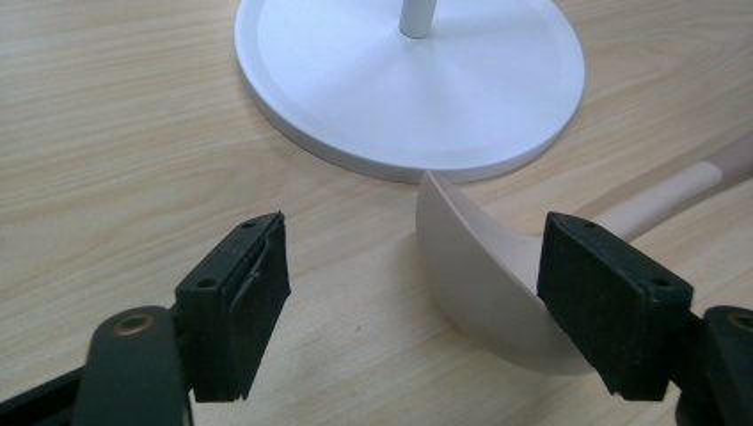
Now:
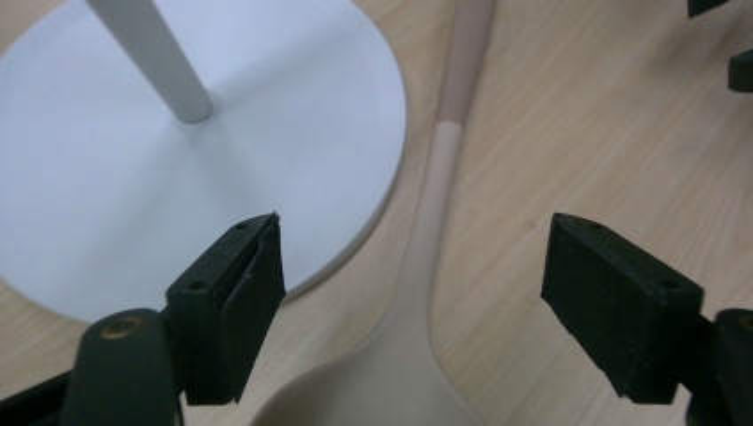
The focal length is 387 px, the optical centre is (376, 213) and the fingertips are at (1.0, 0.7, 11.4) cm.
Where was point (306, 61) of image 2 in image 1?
[509, 29]
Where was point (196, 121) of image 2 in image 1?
[414, 37]
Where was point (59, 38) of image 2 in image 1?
out of view
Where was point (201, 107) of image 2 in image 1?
[423, 29]
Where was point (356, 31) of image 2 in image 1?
[553, 24]
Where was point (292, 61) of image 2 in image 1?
[498, 25]
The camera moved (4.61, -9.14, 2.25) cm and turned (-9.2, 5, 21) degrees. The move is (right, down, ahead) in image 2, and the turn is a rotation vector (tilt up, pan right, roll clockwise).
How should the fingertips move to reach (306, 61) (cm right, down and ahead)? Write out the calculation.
In image 1: (509, 29)
Lens distortion: small
Without the rotation = (509, 29) rotated by (9.2, -5, -21) degrees = (393, -82)
Shift in y = -82 - 61 = -143 px
Pixels from centre = -82 - 213 = -295 px
Depth = (focal length * move down - pixels from centre * move ahead) / shift = (387 * (-9.14) - (-295) * 2.25) / (-143) = (-3537.18 - (-663.75)) / (-143) = -2873.43 / (-143) = 20.1 cm
Right of the camera = (x - centre x) * depth / focal length = (306 - 376) * 20.1 / 387 = -3.6 cm
Down from the camera = (y - centre y) * depth / focal length = (61 - 213) * 20.1 / 387 = -7.9 cm
From the fingertips = (right, down, depth) - fingertips = (-3.6, -7.9, 20.1) - (1.0, 0.7, 11.4) = (-4.6, -8.6, 8.7) cm
Between the fingers? no
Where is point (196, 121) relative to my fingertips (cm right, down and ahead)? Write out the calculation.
In image 1: (414, 37)
Lens distortion: small
Without the rotation = (414, 37) rotated by (9.2, -5, -21) degrees = (299, -40)
Shift in y = -40 - 121 = -161 px
Pixels from centre = -40 - 213 = -253 px
Depth = (focal length * move down - pixels from centre * move ahead) / shift = (387 * (-9.14) - (-253) * 2.25) / (-161) = (-3537.18 - (-569.25)) / (-161) = -2967.93 / (-161) = 18.4 cm
Right of the camera = (x - centre x) * depth / focal length = (196 - 376) * 18.4 / 387 = -8.6 cm
Down from the camera = (y - centre y) * depth / focal length = (121 - 213) * 18.4 / 387 = -4.4 cm
From the fingertips = (right, down, depth) - fingertips = (-8.6, -4.4, 18.4) - (1.0, 0.7, 11.4) = (-9.6, -5.1, 7.0) cm
Between the fingers? no
